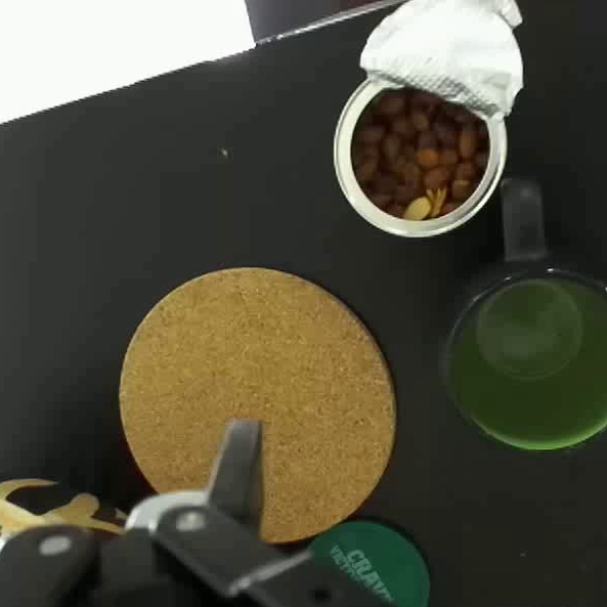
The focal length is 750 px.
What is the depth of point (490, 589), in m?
0.489
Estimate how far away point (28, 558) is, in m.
0.103
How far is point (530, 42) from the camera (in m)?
0.409
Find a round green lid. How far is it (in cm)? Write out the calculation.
Pixel: (377, 556)
Edges: (332, 528), (428, 590)
Size in the image = sqrt((428 - 332)**2 + (590 - 528)**2) = 114 px
Real size ~ 7.5 cm
Depth = focal length * real size / size in the image = 750 * 7.5 / 114 = 49.3 cm
